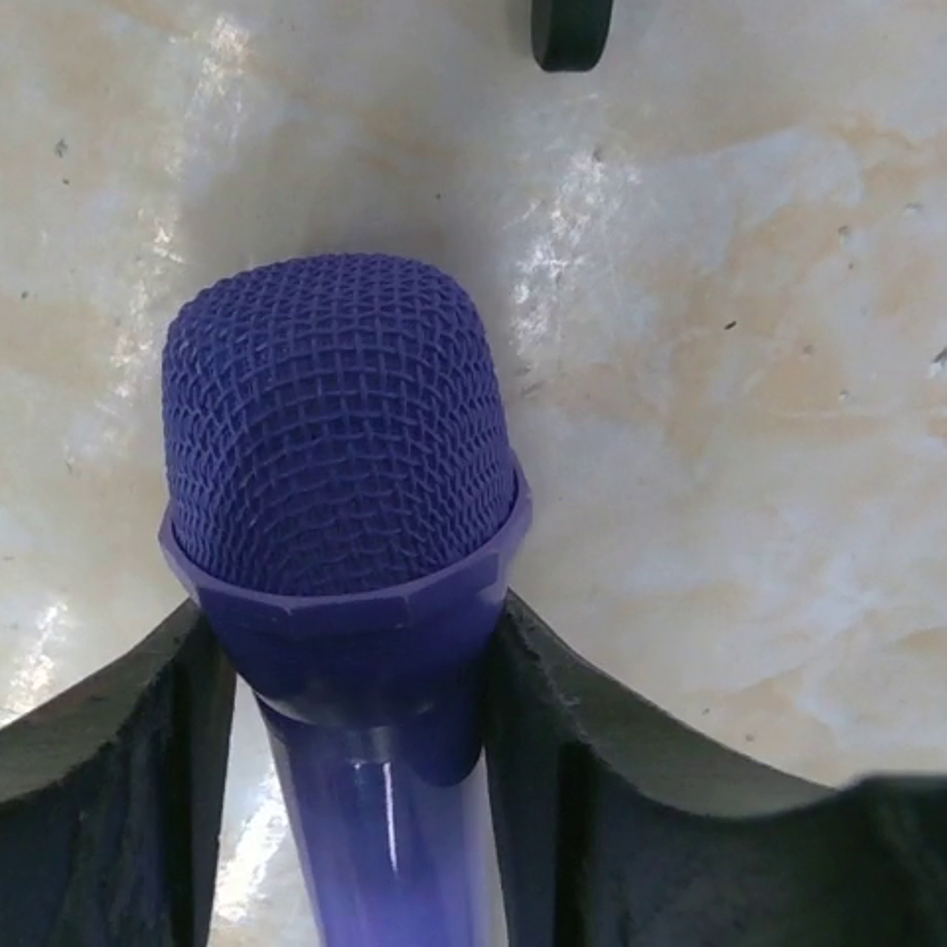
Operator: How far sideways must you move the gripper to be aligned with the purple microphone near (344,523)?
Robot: 0.1cm left, more or less.
